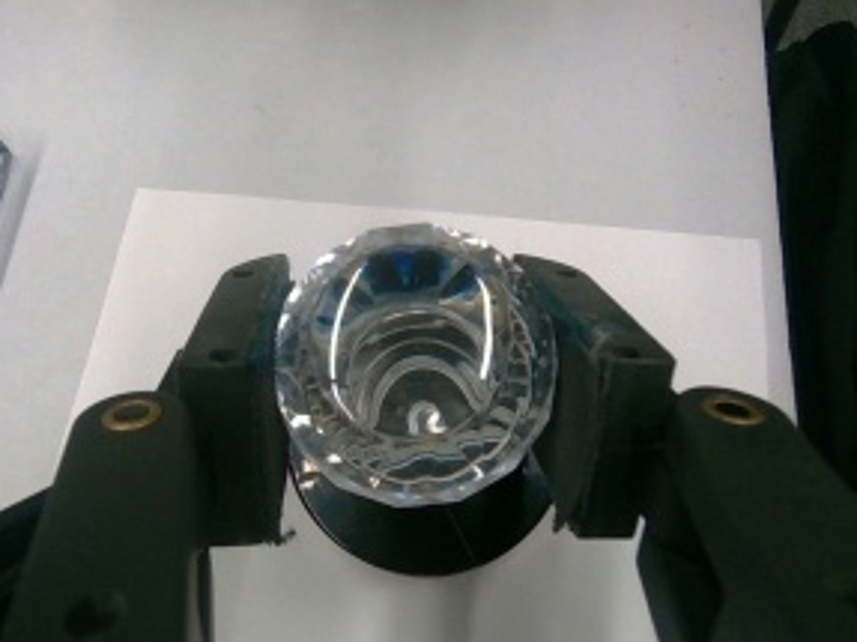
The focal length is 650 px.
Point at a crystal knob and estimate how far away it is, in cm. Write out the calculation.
Location: (413, 338)
Edges: (415, 225), (415, 506)
Size in pixels = 506 - 225 = 281 px
Real size ≈ 4.4 cm
Distance from the camera = focal length · real size / size in pixels = 650 · 4.4 / 281 = 10.2 cm
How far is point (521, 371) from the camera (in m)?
0.10
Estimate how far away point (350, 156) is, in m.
0.16
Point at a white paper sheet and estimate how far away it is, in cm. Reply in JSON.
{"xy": [518, 634], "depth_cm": 12.2}
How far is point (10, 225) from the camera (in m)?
0.16
